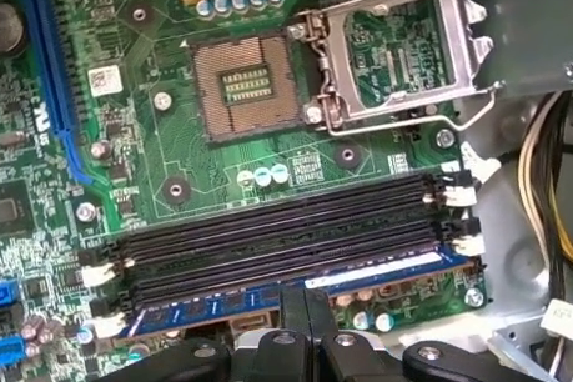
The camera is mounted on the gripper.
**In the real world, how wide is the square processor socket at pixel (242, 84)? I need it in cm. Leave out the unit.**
3.9

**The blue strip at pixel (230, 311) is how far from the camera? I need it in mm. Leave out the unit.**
189

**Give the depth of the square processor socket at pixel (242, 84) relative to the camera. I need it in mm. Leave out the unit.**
210

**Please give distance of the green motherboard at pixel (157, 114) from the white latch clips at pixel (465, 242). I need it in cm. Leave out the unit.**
13.8

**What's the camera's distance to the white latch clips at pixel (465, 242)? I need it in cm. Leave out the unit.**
20.1

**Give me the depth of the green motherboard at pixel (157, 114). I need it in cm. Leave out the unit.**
21.0

